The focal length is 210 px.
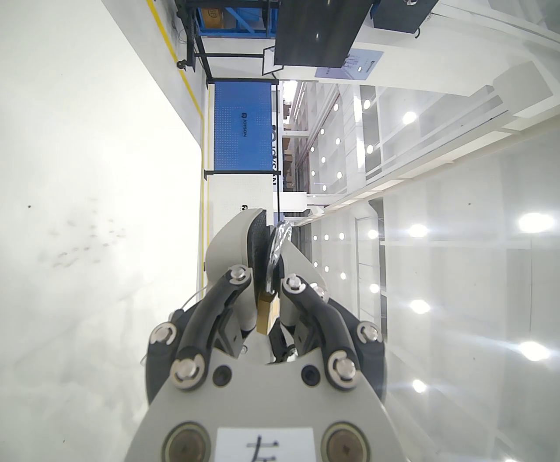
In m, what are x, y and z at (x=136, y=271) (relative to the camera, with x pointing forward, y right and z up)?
(0.315, -0.208, -0.062)

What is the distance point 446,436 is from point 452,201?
554.1 cm

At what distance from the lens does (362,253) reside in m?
6.348

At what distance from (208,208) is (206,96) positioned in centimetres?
178.3

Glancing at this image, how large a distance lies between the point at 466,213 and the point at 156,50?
5961 millimetres

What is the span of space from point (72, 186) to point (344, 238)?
7.183 metres

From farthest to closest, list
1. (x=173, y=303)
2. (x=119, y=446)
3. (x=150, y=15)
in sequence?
(x=150, y=15), (x=173, y=303), (x=119, y=446)

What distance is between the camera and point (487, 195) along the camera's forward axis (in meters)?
4.020

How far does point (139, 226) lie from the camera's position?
318mm

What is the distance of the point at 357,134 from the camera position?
5633 mm

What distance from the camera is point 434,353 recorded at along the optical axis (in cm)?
474.1

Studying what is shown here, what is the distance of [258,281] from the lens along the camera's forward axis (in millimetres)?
120

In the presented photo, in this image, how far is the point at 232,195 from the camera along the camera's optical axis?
131.23 inches

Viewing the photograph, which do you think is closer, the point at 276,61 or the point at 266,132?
the point at 276,61

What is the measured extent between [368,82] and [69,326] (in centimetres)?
459.2

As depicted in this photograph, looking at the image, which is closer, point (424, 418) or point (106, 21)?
point (106, 21)

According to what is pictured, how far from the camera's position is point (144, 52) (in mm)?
1466

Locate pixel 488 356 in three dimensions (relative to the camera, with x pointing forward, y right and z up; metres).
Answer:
(3.811, 4.400, -2.548)

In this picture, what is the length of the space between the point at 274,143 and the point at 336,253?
492.6 cm

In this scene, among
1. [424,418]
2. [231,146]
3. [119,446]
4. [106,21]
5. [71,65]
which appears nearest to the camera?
[71,65]

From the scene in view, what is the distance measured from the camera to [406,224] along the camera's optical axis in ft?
17.559

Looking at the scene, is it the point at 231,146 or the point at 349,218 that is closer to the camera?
the point at 231,146

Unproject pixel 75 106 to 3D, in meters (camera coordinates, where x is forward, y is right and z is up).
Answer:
(0.189, -0.193, 0.123)
